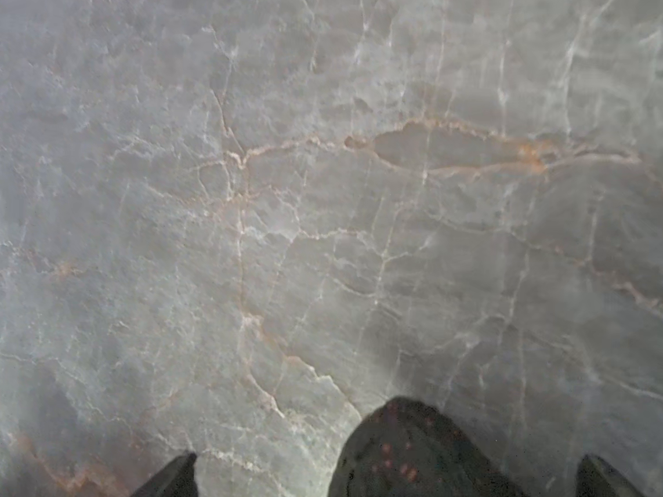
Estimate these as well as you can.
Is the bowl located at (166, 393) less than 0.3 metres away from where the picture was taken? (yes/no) Not in frame.
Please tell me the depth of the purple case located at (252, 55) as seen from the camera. Not found.
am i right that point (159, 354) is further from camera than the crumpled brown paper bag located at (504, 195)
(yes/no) No crumpled brown paper bag in view.
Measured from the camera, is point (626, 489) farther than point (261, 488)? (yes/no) No.
